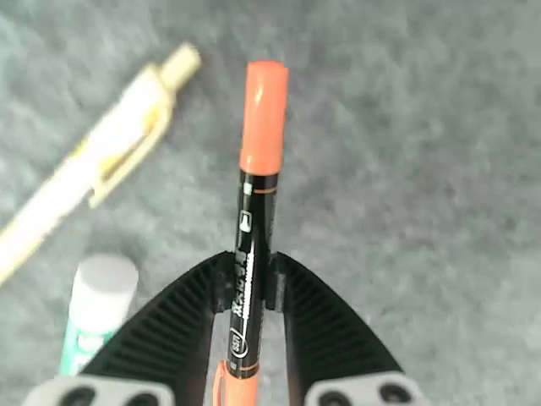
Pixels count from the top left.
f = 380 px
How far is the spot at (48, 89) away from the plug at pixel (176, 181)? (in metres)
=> This photo doesn't show any plug.
Find the depth of the marker at pixel (252, 216). (in metres)
=> 0.113 m
